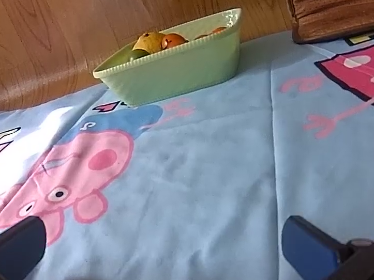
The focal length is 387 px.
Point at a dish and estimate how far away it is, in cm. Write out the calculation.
Position in the image: (172, 69)
Opposite edges: (101, 80), (240, 42)
Apparent size = sqrt((240 - 101)^2 + (80 - 42)^2) = 144 px
Real size ≈ 15.7 cm
Distance = focal length * real size / apparent size = 387 * 15.7 / 144 = 42.2 cm
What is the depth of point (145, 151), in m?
0.32
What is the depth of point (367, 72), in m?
0.29
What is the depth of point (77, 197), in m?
0.30
